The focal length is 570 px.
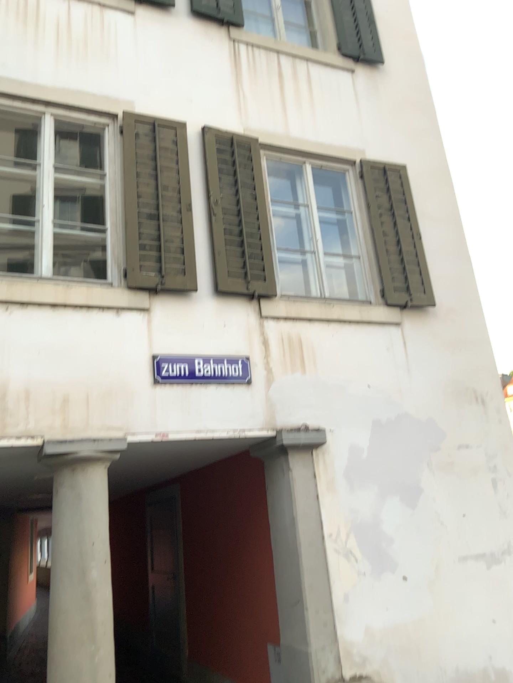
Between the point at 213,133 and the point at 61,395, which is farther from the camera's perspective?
the point at 213,133

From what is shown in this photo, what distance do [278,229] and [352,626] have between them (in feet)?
10.5

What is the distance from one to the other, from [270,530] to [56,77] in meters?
4.02

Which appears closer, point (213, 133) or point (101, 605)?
point (101, 605)

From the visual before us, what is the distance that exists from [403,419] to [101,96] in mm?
3618

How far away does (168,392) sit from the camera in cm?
402

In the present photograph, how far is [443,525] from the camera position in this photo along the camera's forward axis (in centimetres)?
461

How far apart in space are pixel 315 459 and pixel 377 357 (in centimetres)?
113

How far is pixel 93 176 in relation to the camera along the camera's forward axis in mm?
4500

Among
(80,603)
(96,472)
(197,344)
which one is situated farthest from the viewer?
(197,344)

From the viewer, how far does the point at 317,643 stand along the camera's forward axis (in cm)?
384

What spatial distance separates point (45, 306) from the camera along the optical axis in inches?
152

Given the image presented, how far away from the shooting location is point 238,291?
4.49 meters

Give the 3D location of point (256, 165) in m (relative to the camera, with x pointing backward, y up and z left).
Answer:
(-5.00, 1.53, 0.01)

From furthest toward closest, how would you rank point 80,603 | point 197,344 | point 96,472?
1. point 197,344
2. point 96,472
3. point 80,603

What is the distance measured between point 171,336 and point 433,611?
9.37 ft

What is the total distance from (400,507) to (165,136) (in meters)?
3.54

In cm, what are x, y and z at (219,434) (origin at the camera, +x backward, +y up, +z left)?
(-410, -69, 28)

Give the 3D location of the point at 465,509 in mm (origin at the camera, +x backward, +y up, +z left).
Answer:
(-4754, -1418, -1727)

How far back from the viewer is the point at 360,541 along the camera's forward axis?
427cm

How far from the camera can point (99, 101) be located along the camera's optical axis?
4.55m

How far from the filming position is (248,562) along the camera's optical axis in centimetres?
474
